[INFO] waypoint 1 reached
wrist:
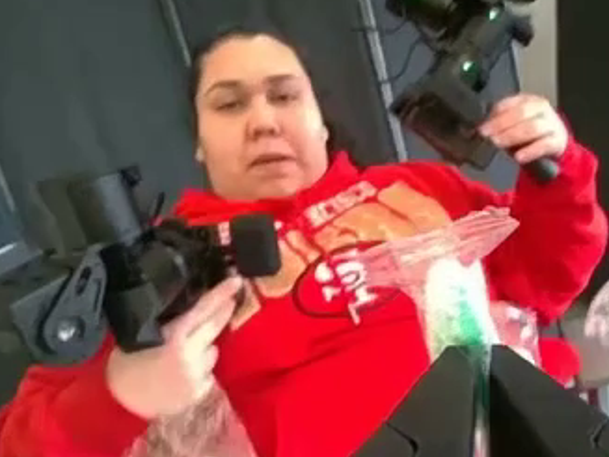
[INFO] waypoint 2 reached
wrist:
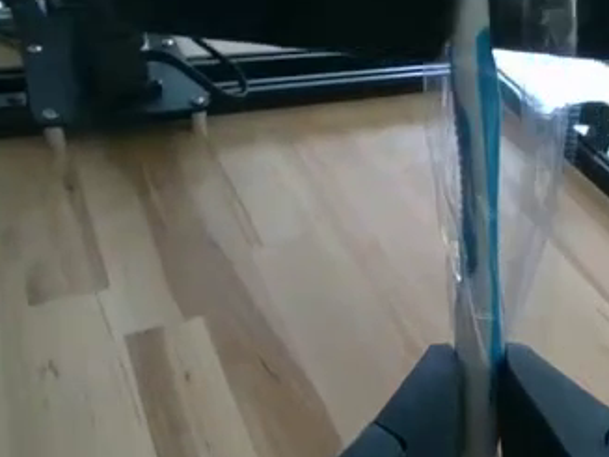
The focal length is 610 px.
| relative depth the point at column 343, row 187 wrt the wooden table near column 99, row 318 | 11.4 centimetres. |
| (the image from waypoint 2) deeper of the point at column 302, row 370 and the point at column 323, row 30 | The point at column 302, row 370. |
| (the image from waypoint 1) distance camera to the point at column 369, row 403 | 57.5 centimetres. |
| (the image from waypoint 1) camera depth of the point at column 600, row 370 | 69.5 centimetres. |
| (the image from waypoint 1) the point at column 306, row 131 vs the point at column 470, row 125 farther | The point at column 306, row 131. |
